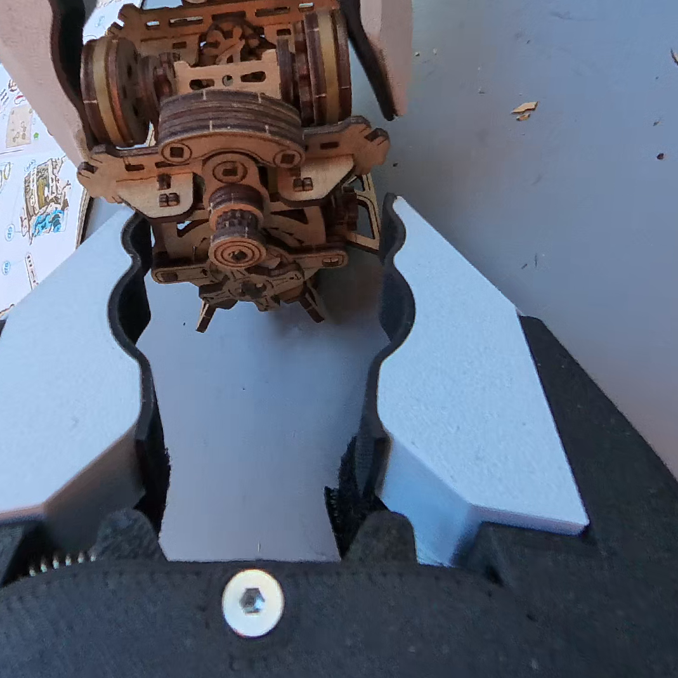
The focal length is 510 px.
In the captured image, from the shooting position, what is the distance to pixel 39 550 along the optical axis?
6.4 centimetres

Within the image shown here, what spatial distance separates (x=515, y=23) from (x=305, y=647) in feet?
0.576

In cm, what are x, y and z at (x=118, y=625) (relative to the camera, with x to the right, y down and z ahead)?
(-2.2, 2.6, 5.2)

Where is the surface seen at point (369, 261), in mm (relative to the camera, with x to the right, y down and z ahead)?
(8, -28, 169)

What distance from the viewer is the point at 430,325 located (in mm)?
93

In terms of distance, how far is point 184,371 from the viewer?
0.645 ft

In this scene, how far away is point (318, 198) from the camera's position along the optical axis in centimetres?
11.5

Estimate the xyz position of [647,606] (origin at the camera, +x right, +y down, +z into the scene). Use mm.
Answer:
(31, 26, 64)

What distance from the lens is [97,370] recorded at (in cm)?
7.8

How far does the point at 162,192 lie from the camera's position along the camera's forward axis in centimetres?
11.2

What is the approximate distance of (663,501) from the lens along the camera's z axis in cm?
7.3

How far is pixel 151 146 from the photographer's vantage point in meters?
0.107

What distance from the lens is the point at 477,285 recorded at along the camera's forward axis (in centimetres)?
10.3
